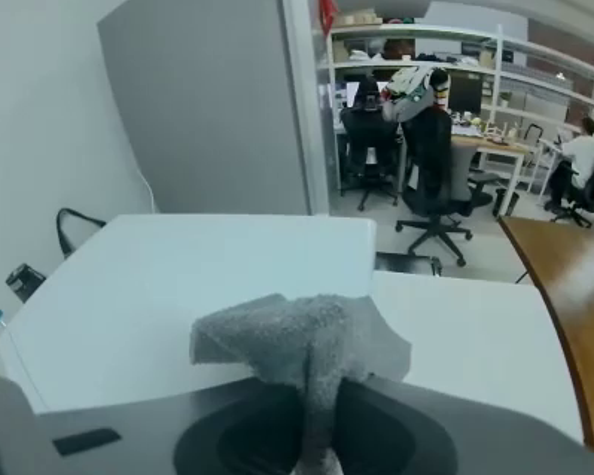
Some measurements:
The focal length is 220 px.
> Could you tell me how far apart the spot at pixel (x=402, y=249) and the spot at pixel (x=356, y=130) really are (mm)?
Estimated: 1049mm.
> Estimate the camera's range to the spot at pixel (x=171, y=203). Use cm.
The spot at pixel (x=171, y=203) sits about 68.3cm away.
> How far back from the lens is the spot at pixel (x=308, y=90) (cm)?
About 42.8cm from the camera.
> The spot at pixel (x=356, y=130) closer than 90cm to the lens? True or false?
False.
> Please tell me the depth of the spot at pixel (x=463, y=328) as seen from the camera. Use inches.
It's 12.8in away.
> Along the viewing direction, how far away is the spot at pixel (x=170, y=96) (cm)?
Its depth is about 48.7cm.
